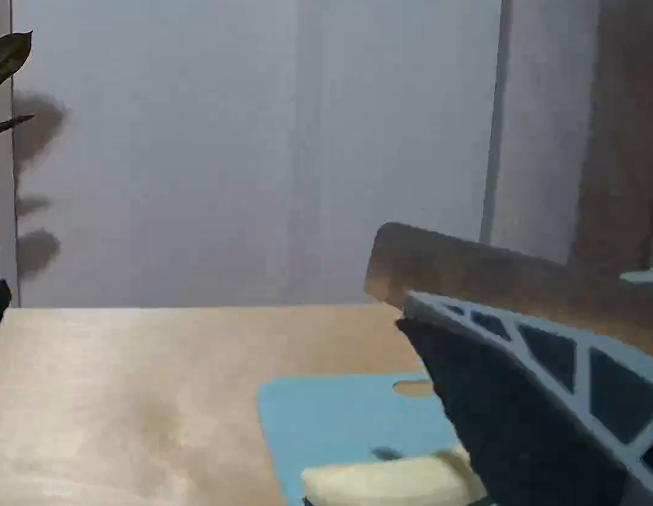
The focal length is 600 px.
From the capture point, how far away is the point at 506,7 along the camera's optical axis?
174.1 cm

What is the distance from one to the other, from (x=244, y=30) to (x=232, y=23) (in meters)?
0.04

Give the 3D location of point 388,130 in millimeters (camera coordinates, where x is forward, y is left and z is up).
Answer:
(1562, -172, 310)

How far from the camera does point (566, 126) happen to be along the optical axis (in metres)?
1.92

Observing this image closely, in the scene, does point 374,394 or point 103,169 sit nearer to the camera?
point 374,394

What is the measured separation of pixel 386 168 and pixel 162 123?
2.053ft

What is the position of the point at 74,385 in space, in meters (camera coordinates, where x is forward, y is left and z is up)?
(0.426, 0.181, -0.103)

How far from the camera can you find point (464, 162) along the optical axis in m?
1.65

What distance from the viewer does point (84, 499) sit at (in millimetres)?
329

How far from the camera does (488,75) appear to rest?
1.59 meters

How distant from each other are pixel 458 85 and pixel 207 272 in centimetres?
88.4

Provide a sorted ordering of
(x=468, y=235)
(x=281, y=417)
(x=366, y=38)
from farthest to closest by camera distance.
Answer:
(x=468, y=235) → (x=366, y=38) → (x=281, y=417)

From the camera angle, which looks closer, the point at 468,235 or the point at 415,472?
the point at 415,472

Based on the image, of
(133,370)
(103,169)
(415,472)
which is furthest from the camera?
(103,169)

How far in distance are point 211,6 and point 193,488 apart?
55.71 inches

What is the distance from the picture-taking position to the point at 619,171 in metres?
2.03

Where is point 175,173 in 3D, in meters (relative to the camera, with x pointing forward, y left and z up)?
(1.636, 0.418, 0.212)

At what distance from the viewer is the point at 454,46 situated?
153.5 centimetres

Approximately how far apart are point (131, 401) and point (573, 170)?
1.86 m

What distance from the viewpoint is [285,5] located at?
155.5cm

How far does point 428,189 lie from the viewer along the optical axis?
164.8 centimetres

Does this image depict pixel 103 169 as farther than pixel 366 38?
Yes

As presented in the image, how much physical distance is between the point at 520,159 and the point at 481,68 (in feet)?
1.43
